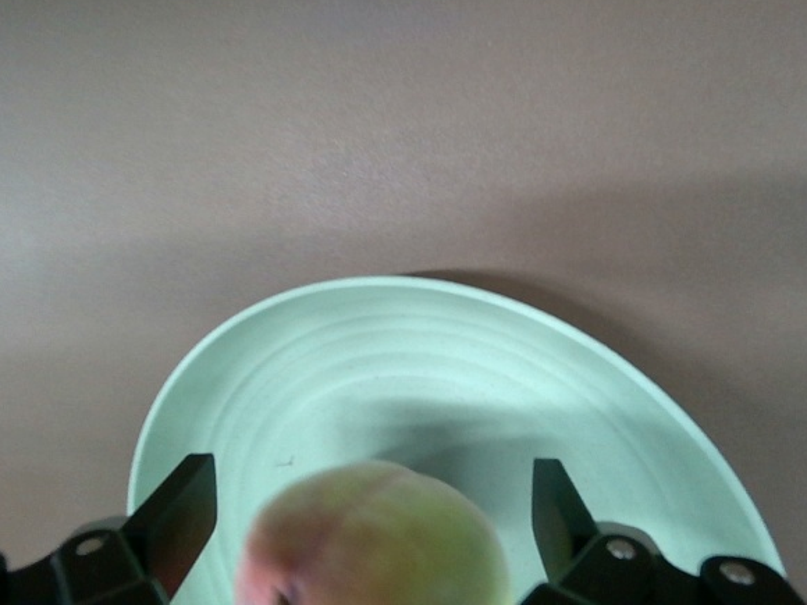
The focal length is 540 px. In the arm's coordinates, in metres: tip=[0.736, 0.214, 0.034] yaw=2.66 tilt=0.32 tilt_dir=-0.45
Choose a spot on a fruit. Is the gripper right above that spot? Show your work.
Fruit: pixel (370, 531)
Spot straight below the gripper: (379, 469)
Error right in the picture ≈ 0.008 m
Error up in the picture ≈ -0.003 m
Picture right, in the arm's axes = (cos(yaw), sin(yaw)) = (cos(2.66), sin(2.66)) = (-0.886, 0.463)
Picture up, in the arm's axes = (-sin(yaw), cos(yaw)) = (-0.463, -0.886)
Move = error right * picture right + error up * picture up = 0.008 * (-0.886, 0.463) + (-0.003) * (-0.463, -0.886) = (-0.006, 0.006) m
Goal = tip + move = (0.736, 0.214) + (-0.006, 0.006) = (0.730, 0.220) m
Length of the move = sqrt((-0.006)^2 + 0.006^2) = 0.008 m
Lined up (within 0.02 m)? 0.008 < 0.02, so yes
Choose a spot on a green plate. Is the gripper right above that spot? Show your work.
Green plate: pixel (454, 381)
Spot straight below the gripper: (379, 469)
Error right in the picture ≈ 0.015 m
Error up in the picture ≈ 0.018 m
Picture right, in the arm's axes = (cos(yaw), sin(yaw)) = (cos(2.66), sin(2.66)) = (-0.886, 0.463)
Picture up, in the arm's axes = (-sin(yaw), cos(yaw)) = (-0.463, -0.886)
Move = error right * picture right + error up * picture up = 0.015 * (-0.886, 0.463) + 0.018 * (-0.463, -0.886) = (-0.022, -0.009) m
Goal = tip + move = (0.736, 0.214) + (-0.022, -0.009) = (0.714, 0.205) m
Length of the move = sqrt((-0.022)^2 + (-0.009)^2) = 0.024 m
Lined up (within 0.02 m)? 0.024 >= 0.02, so no
